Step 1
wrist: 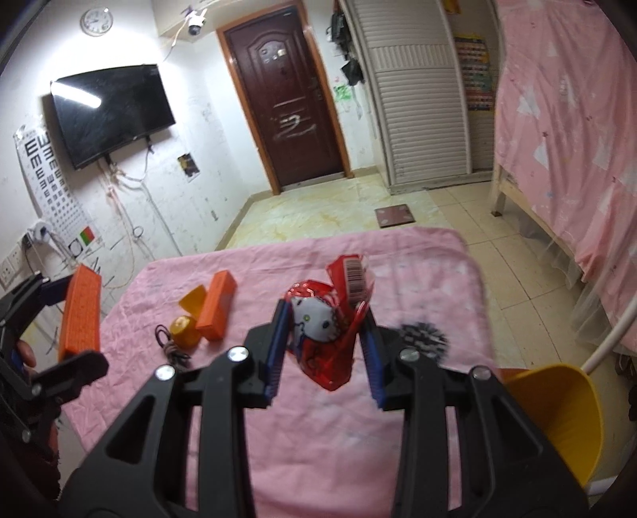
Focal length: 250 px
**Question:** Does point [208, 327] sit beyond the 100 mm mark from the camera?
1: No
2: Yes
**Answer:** 2

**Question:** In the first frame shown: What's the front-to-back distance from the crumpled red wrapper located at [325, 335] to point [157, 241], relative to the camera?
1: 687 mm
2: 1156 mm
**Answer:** 2

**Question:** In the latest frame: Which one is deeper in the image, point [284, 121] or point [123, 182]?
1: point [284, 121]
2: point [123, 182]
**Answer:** 1

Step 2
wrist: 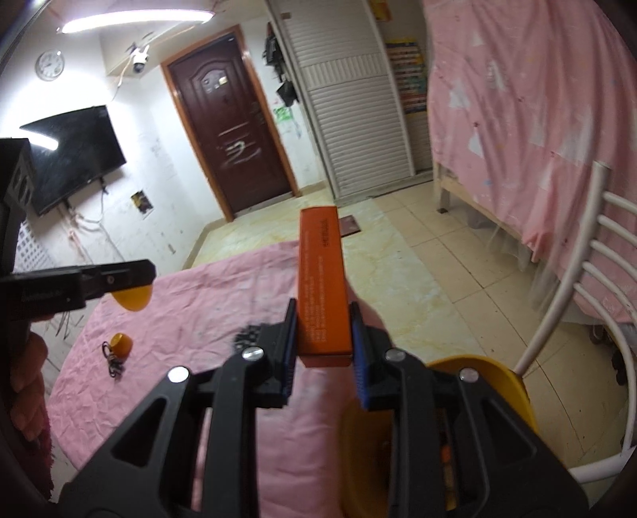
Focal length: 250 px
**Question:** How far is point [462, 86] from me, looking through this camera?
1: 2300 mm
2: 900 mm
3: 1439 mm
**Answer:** 2

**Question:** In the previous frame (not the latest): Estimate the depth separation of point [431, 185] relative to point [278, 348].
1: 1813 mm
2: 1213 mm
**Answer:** 1

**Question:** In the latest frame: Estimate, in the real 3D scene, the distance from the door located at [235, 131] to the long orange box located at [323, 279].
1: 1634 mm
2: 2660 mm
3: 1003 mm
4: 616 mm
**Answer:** 2

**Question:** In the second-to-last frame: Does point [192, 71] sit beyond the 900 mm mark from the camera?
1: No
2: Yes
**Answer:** 2

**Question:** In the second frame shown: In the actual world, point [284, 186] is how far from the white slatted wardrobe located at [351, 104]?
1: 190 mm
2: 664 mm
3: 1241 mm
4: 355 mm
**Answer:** 3

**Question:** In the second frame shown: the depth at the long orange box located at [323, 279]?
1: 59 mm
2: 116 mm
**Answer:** 2

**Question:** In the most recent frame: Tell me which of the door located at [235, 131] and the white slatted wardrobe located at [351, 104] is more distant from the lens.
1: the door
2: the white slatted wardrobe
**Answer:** 1

